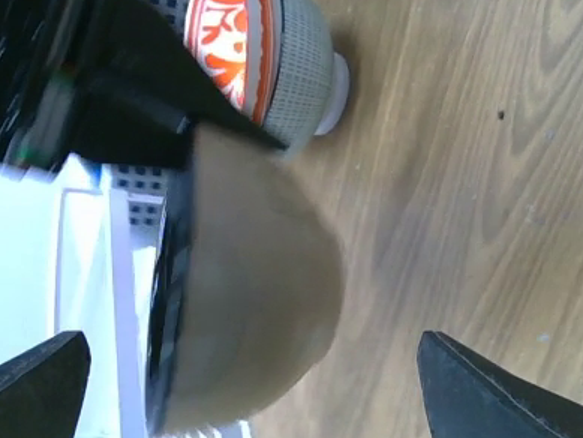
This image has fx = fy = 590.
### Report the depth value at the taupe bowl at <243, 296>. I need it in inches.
Around 6.5 inches

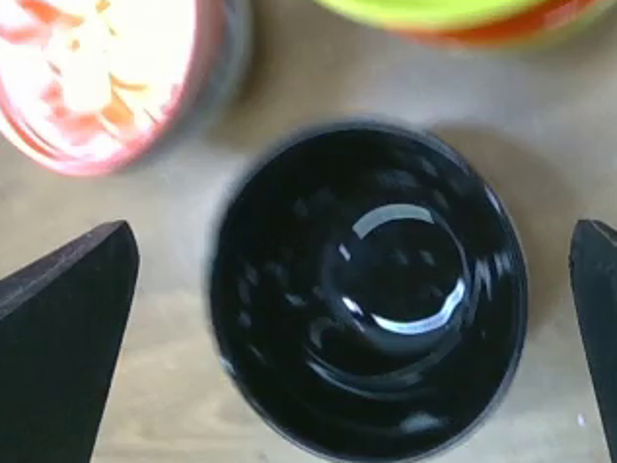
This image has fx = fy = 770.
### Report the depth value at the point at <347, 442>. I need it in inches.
Around 10.2 inches

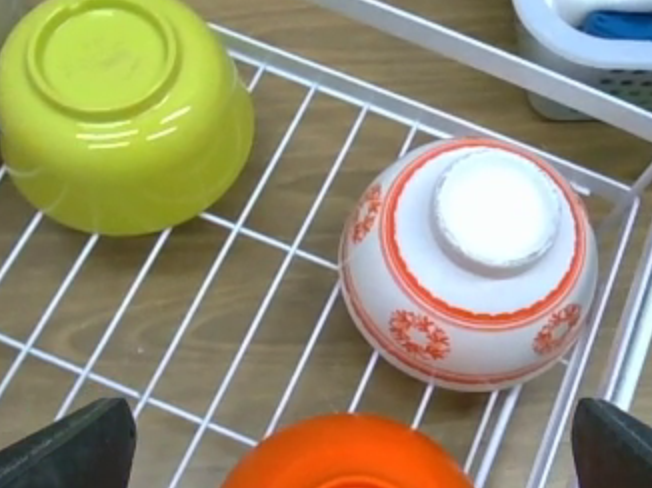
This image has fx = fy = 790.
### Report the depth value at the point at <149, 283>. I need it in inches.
Around 15.3 inches

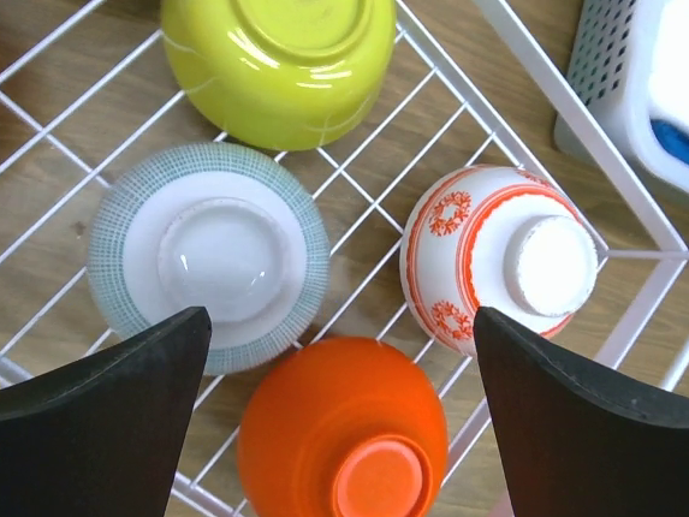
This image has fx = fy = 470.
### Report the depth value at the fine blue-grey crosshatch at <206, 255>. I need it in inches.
Around 6.9 inches

